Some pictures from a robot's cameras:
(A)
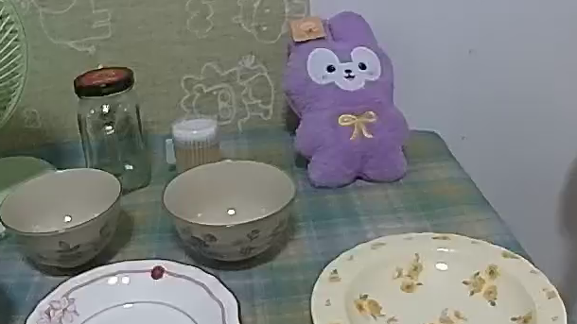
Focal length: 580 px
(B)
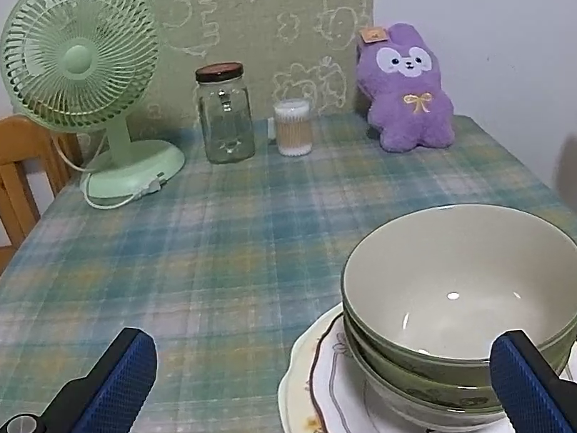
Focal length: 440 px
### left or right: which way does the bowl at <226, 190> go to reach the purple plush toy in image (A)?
right

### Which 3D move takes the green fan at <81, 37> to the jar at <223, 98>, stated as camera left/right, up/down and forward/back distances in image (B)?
right by 142 mm, down by 43 mm, forward by 165 mm

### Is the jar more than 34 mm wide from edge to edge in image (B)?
yes

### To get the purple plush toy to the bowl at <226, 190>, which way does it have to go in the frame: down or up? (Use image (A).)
down

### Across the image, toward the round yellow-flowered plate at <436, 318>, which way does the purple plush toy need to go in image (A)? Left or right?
right

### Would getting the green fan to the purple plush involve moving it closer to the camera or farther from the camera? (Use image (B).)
farther

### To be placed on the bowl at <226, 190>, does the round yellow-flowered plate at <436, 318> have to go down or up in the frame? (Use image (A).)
up

